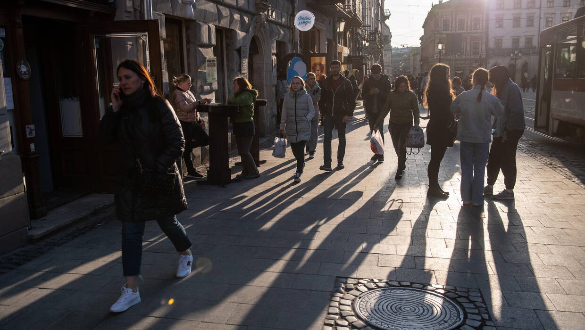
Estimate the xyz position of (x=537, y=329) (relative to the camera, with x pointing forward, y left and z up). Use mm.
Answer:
(3471, -1608, -1084)

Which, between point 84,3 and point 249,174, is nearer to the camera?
point 84,3

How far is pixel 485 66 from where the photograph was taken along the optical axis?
3046 inches

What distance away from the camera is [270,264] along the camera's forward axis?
15.5 feet

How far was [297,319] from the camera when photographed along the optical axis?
365 cm

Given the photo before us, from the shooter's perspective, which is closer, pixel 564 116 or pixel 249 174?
pixel 249 174

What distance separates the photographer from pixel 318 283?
4.29 m

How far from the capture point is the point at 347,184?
8.20m

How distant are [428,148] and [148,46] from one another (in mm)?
7234

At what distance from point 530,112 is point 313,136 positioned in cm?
1620

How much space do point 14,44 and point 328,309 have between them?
4.43 metres

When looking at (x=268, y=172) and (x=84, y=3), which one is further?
(x=268, y=172)

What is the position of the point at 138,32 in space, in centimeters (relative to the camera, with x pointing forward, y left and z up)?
(689, 200, 173)

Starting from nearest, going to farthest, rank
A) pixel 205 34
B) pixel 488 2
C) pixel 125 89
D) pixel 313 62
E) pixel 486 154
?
pixel 125 89 < pixel 486 154 < pixel 205 34 < pixel 313 62 < pixel 488 2

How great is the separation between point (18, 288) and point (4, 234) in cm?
106

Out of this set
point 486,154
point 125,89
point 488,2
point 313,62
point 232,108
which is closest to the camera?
point 125,89

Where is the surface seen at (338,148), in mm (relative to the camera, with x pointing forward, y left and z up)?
(9523, -830, 302)

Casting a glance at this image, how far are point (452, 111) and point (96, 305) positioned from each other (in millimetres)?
4716

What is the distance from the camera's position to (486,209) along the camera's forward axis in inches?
260

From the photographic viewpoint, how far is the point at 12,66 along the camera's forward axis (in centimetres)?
566

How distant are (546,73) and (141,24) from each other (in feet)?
35.2

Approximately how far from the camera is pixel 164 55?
970 cm

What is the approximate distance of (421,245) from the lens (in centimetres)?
522
